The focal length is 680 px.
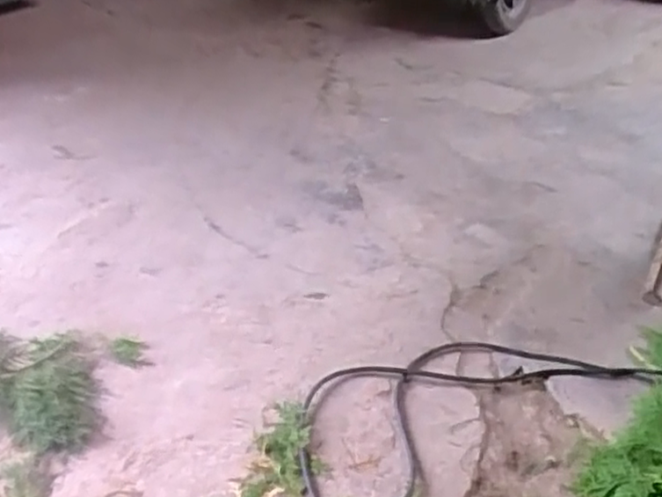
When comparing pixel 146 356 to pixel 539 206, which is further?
pixel 539 206

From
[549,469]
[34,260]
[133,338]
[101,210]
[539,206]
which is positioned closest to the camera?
[549,469]

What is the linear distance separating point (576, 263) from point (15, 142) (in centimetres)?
109.7

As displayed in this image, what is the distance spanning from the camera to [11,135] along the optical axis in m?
1.38

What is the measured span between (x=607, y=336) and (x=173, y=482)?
71.5cm

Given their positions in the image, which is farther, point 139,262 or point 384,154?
point 384,154

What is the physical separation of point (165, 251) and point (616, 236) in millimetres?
840

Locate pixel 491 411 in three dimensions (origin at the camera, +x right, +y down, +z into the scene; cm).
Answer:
(23.8, 24.1, 98.7)

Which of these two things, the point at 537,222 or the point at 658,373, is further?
the point at 537,222

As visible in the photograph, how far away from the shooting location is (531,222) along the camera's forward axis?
55.94 inches

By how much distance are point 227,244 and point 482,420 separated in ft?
1.74

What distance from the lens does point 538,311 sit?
3.712ft

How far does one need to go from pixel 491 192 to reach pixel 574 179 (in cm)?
22.3

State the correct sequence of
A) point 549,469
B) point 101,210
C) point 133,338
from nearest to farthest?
point 549,469 → point 133,338 → point 101,210

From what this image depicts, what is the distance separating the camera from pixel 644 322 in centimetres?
111.6

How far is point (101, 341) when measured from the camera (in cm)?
100.8

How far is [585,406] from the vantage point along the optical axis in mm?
1003

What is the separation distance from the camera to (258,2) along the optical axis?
2.08m

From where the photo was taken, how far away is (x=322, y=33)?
6.560 feet

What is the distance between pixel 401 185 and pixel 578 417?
0.58 meters

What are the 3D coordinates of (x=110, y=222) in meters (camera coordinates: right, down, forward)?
(-0.400, -0.047, 1.269)

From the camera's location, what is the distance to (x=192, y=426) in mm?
918

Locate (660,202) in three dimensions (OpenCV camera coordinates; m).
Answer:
(0.707, -0.098, 1.411)
